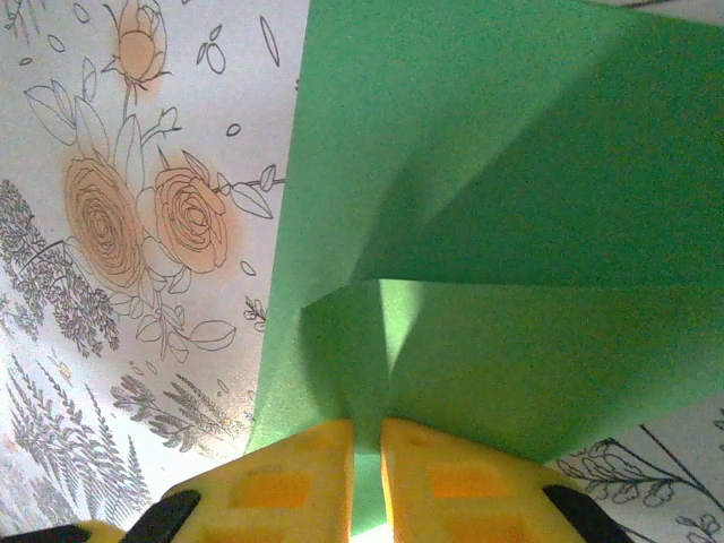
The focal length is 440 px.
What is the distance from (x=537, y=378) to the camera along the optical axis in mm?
68

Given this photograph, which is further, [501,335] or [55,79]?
[55,79]

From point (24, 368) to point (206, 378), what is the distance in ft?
0.49

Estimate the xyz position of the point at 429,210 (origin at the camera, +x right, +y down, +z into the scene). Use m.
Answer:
(0.010, -0.009, 0.069)

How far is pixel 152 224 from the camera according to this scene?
0.12 meters

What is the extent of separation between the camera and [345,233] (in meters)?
0.08

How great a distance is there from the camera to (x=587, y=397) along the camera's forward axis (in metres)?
0.07

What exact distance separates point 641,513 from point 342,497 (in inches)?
1.86

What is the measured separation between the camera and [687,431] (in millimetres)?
61

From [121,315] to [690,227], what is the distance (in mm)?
147

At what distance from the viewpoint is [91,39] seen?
0.10 metres

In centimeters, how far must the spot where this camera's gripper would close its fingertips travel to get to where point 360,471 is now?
0.8

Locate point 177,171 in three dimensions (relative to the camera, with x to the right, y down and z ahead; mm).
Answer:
(-44, -23, 102)

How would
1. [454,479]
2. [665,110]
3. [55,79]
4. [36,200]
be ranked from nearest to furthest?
[665,110]
[454,479]
[55,79]
[36,200]

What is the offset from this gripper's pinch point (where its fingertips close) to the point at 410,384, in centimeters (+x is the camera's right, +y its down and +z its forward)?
(0.7, -1.5, -1.2)

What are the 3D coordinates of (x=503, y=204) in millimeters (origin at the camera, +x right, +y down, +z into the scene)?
(20, -10, 63)

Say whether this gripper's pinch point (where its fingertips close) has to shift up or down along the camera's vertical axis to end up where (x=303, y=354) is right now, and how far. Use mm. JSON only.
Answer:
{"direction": "up", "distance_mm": 18}

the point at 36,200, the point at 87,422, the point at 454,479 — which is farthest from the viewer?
the point at 87,422

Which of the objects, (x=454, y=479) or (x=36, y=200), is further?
(x=36, y=200)

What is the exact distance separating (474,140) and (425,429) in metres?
0.05

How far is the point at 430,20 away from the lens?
61mm

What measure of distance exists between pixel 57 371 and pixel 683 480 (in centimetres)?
21.9

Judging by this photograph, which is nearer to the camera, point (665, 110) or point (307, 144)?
point (665, 110)

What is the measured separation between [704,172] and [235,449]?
0.13 m

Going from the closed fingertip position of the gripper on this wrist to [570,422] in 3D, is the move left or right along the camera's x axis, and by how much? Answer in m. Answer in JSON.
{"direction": "right", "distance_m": 0.031}

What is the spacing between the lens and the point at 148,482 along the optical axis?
0.565 ft

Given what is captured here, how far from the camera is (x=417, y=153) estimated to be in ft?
0.22
